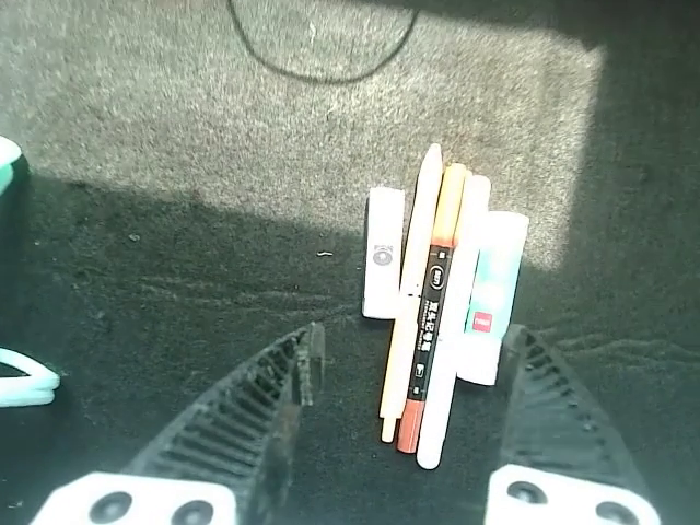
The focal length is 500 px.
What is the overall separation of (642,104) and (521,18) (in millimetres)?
76

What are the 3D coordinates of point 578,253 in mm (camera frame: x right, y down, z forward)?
(117, -1, 250)

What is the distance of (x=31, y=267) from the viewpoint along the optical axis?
24.3cm

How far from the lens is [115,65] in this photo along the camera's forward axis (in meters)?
0.251

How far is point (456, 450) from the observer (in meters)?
0.244

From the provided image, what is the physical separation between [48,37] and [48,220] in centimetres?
9.3

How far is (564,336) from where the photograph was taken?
0.247 metres

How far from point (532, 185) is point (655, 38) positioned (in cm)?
10.2

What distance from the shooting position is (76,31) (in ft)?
0.823

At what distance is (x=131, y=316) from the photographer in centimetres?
24.3

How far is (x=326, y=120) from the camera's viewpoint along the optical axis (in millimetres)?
252

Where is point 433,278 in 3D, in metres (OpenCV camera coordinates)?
(0.044, 0.012, 0.242)

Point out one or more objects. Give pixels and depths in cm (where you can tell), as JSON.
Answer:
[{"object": "white pen", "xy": [461, 317], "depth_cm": 23.9}, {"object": "stationery", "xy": [439, 294], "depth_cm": 24.1}, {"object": "pouch", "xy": [6, 176]}, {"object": "cream pen", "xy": [416, 275], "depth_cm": 24.2}, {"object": "dark felt mat", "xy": [164, 275], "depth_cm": 24.5}, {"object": "teal-and-white stick", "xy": [494, 294], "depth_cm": 23.5}]

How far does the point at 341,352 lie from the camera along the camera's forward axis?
0.805 ft

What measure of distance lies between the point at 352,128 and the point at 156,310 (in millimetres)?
133
